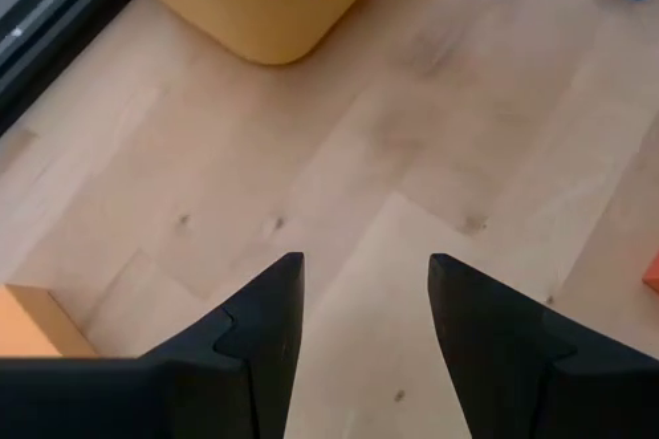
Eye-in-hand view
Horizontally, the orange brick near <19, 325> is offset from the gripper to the left.
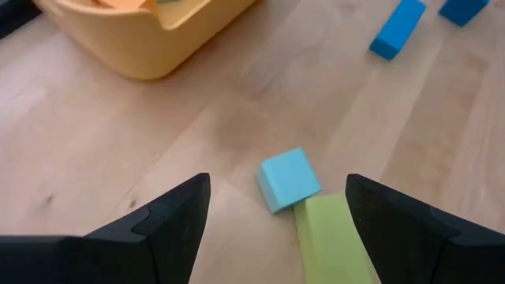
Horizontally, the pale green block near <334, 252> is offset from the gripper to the right.
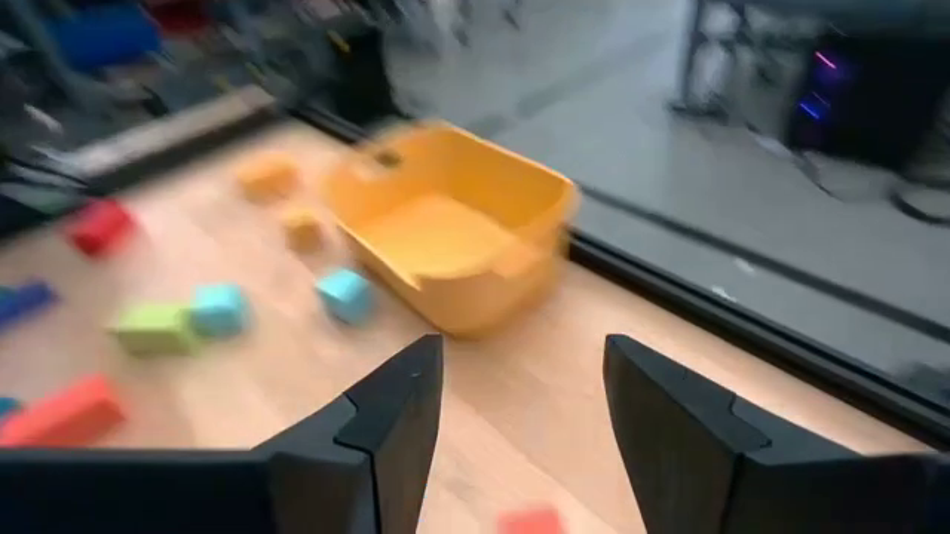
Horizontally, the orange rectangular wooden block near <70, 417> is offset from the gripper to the left.
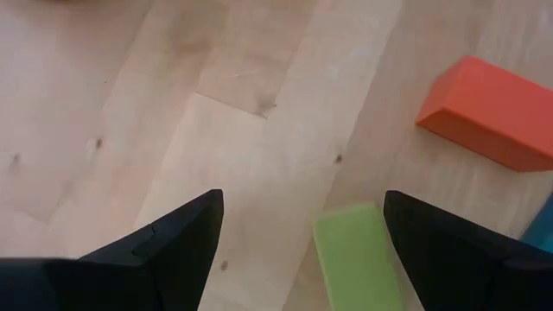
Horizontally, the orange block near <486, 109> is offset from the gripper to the right.
